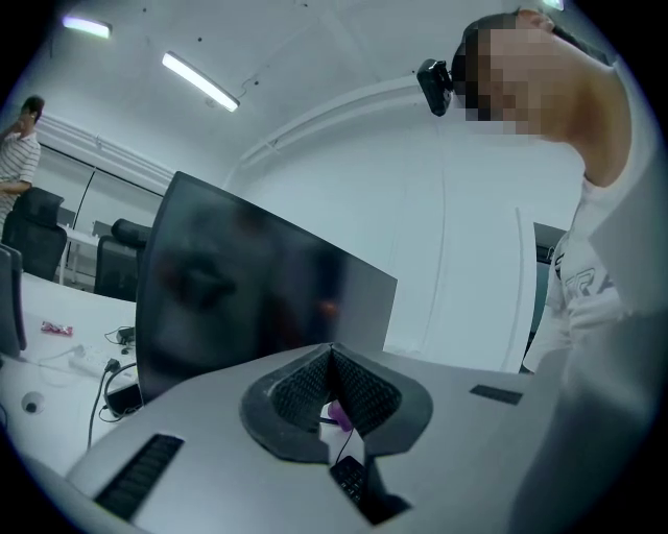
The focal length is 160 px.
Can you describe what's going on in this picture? A wide-angle view from a gripper shows an office with a large dark screen on a desk, a person with a device strapped to their head leaning in on the right, and another person standing near office chairs on the left.
Which has the lower depth value, the surface at (x=439, y=203) or the monitor at (x=249, y=292)? Use a full sentence. Weighing the surface at (x=439, y=203) against the monitor at (x=249, y=292) for camera distance, the nearer is the monitor at (x=249, y=292).
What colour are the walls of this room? White
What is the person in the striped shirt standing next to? A black office chair
